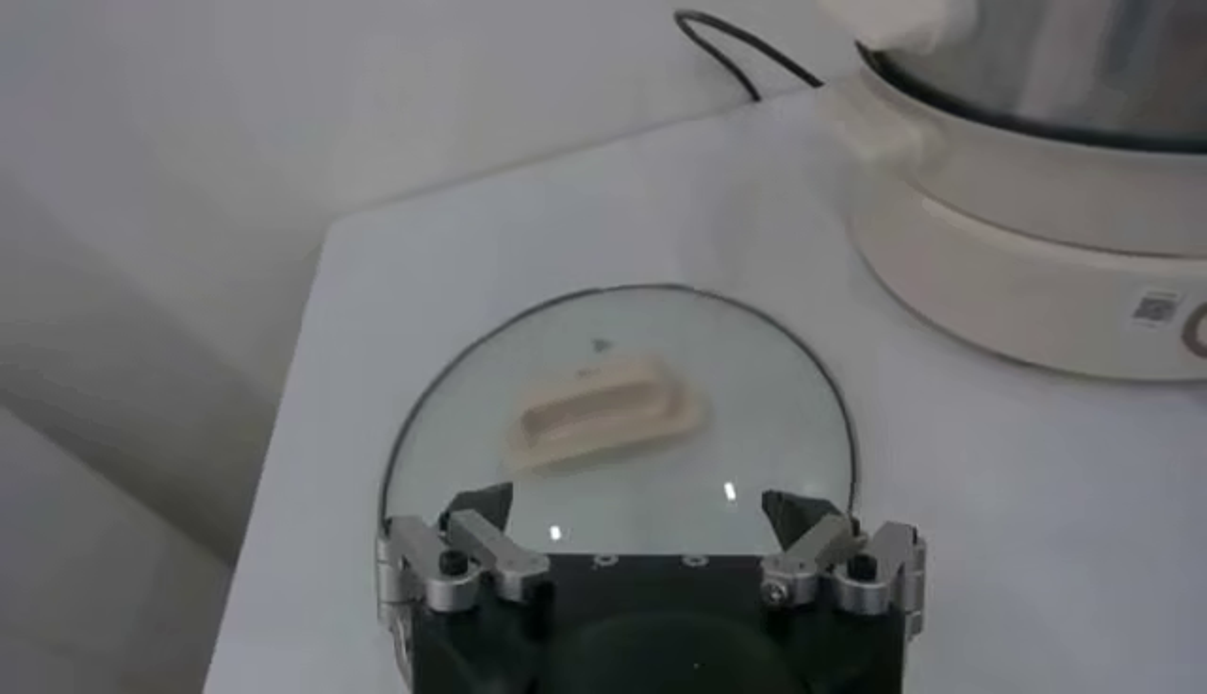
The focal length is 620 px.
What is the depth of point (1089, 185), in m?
0.27
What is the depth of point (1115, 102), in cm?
24.1
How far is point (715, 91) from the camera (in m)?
0.61
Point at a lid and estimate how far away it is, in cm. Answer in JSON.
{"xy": [638, 400], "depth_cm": 34.2}
